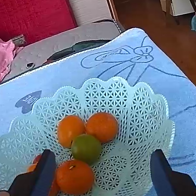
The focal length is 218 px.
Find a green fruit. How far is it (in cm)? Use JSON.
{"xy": [86, 148], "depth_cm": 23.3}
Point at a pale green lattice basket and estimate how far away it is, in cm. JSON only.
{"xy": [139, 109], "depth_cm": 25.8}
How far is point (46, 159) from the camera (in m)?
0.110
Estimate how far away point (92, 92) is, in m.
0.303
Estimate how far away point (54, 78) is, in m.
0.477
